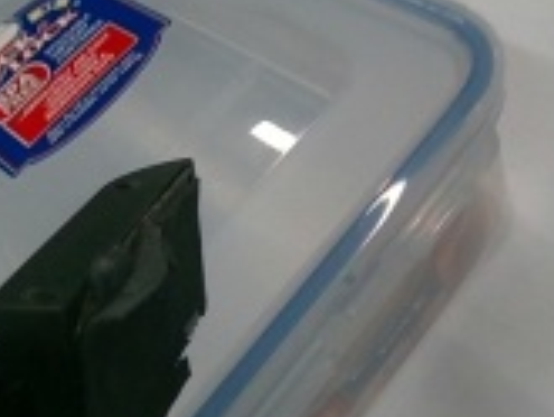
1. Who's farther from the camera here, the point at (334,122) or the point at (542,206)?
The point at (542,206).
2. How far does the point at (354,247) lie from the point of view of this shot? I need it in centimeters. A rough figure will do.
13cm.
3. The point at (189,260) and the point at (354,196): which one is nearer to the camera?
The point at (189,260).
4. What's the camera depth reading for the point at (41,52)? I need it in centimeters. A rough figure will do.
19cm.
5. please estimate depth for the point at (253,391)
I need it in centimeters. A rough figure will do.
13cm.
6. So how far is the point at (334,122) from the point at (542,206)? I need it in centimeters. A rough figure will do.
8cm.
